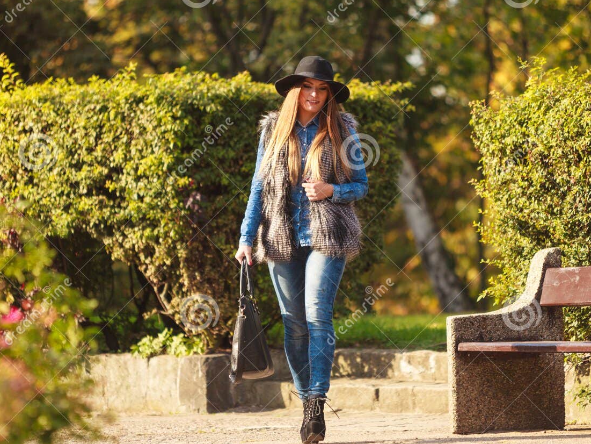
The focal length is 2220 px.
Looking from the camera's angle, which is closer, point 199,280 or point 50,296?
point 50,296

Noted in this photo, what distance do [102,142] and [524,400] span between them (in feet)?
16.9

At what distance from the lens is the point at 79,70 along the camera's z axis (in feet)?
112

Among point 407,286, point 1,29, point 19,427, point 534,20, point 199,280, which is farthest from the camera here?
point 407,286

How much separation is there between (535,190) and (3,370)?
737 cm

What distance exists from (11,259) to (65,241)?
909cm

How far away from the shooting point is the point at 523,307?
13841 millimetres

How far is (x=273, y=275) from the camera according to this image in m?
13.2

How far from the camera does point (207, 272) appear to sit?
17.6m

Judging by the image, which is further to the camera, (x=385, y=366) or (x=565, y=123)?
(x=385, y=366)

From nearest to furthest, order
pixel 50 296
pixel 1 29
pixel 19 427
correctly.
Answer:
pixel 19 427, pixel 50 296, pixel 1 29

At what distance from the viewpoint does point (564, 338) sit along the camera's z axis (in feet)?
49.1

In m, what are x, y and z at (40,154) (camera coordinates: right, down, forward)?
(-2.15, -0.57, 18.76)

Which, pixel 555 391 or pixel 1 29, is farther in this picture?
pixel 1 29

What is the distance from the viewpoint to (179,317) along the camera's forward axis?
18.3 meters

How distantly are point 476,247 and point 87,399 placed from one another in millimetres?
32621

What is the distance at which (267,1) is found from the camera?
112 ft

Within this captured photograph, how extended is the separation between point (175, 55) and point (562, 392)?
2238 centimetres

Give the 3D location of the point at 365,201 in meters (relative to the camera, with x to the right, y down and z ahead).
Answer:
(0.60, -0.18, 19.12)

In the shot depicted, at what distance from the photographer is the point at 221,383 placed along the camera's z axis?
18.0 meters

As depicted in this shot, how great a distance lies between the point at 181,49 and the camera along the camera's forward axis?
35.9m

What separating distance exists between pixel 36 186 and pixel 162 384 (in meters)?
2.06

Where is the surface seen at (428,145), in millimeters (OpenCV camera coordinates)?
(2278, -1305, 38219)
